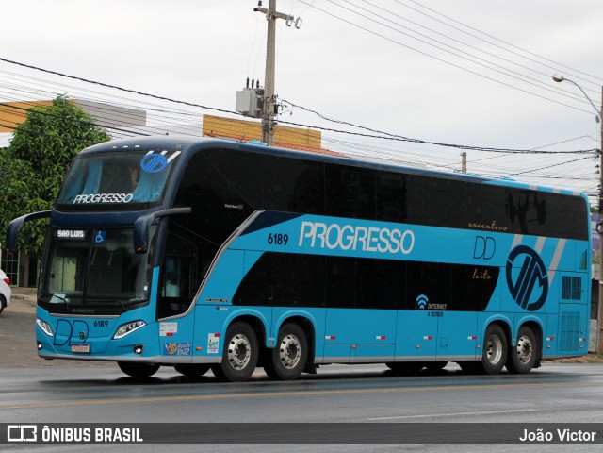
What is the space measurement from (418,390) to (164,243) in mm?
4874

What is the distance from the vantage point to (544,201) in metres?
28.5

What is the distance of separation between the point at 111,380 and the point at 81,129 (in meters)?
30.7

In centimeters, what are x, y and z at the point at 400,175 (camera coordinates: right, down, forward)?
(203, -105, 2464)

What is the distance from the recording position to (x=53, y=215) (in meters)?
21.0

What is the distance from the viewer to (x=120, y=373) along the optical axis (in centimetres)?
2480

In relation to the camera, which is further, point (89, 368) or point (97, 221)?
point (89, 368)

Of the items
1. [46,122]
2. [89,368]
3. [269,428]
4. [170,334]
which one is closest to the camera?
[269,428]

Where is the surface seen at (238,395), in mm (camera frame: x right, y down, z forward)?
(-903, 2436, 17375)

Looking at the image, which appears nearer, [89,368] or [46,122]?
[89,368]

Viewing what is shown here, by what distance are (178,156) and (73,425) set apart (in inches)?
328

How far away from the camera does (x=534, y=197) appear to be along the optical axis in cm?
2825

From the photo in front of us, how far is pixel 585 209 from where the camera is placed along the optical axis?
29.7m

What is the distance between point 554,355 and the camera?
2883 centimetres

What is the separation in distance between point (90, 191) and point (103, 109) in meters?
46.9

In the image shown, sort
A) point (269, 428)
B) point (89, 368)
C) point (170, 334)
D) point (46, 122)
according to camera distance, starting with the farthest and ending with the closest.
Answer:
point (46, 122) > point (89, 368) > point (170, 334) > point (269, 428)

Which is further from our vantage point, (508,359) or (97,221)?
(508,359)

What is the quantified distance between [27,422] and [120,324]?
6.92 metres

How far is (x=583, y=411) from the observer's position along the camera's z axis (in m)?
16.4

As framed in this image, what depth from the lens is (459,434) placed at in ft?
42.7

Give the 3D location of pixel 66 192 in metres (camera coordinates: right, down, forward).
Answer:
(-4.12, -0.60, 21.12)

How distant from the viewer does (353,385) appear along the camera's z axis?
21.0 m

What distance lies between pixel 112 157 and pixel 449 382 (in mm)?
7643
